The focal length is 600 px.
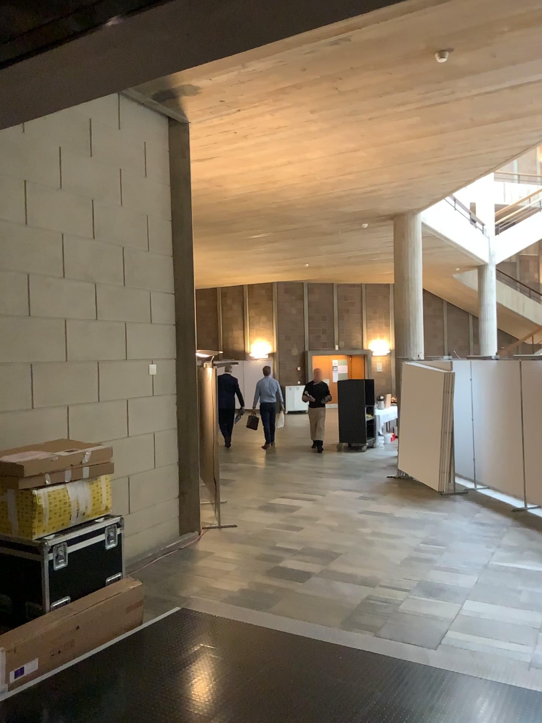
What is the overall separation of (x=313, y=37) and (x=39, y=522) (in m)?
3.78

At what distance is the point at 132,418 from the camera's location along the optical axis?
4.94 meters

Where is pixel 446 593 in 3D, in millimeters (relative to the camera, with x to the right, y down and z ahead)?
(1432, 1924, 4957)

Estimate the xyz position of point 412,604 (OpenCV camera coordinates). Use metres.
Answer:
(1.11, 1.95, 4.79)

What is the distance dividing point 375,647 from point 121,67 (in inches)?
153

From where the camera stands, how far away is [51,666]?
3.91m

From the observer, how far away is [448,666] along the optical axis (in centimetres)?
392

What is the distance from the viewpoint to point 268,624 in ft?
15.2

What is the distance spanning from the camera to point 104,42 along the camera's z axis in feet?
5.60

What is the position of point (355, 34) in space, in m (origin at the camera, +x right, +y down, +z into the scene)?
(0.23, -0.91, 1.68)

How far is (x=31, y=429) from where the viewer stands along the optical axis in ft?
14.3

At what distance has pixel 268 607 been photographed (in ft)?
15.7

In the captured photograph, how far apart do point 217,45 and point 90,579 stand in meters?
3.97

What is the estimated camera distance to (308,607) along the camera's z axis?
4.78 meters

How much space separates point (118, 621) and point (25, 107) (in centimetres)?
368

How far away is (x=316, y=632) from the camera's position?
447 centimetres
